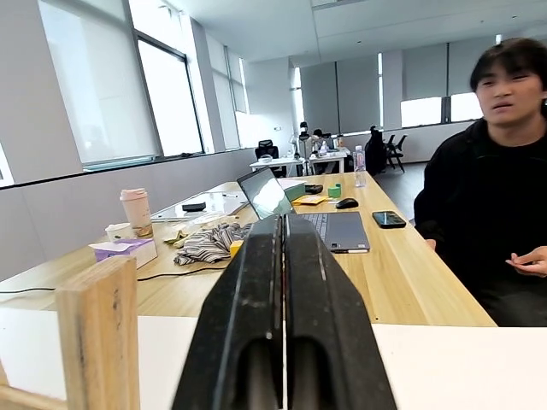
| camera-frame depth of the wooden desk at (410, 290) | 512 millimeters |
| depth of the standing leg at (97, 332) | 137 millimeters |
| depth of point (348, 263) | 639 millimeters |
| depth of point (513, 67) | 691 millimeters |
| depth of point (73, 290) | 126 millimeters |
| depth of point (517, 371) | 308 millimeters |
